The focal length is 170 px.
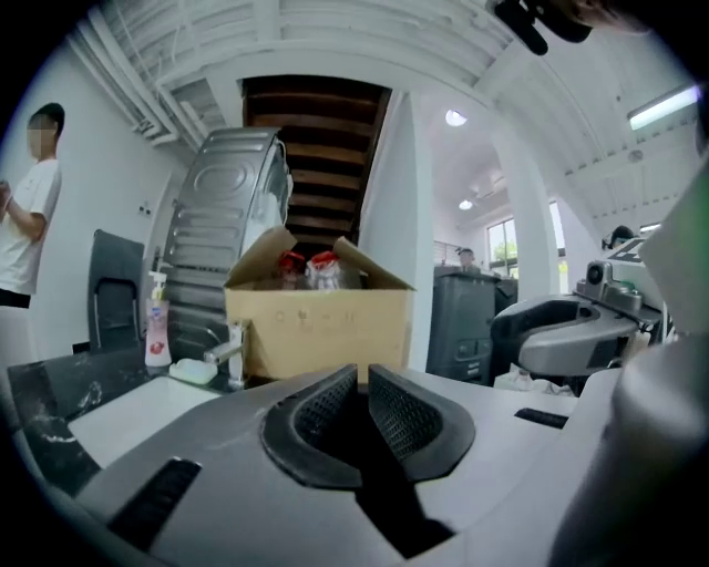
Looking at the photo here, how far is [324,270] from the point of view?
691mm

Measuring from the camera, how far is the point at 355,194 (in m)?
1.744

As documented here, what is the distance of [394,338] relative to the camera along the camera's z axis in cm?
45.3

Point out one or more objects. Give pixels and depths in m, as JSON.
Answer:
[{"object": "tap", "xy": [227, 353], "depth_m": 0.288}]

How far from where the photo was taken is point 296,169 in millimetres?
1520

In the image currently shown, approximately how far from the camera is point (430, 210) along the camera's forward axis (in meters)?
0.777

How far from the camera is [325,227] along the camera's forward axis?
2004 millimetres

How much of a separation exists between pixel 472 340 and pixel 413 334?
1.557 ft

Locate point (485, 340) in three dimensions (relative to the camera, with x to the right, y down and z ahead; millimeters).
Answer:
(810, 373, 886)

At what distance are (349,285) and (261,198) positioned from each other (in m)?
0.637

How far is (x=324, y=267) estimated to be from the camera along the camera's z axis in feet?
2.277

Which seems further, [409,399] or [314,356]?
[314,356]

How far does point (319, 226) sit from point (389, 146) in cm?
118.1

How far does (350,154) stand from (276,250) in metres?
1.416

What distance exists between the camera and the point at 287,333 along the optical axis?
41.3 cm

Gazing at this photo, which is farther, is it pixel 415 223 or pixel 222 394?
pixel 415 223

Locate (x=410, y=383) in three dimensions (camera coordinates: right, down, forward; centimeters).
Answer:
(2.6, 5.2, 7.6)

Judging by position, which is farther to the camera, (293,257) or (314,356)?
(293,257)
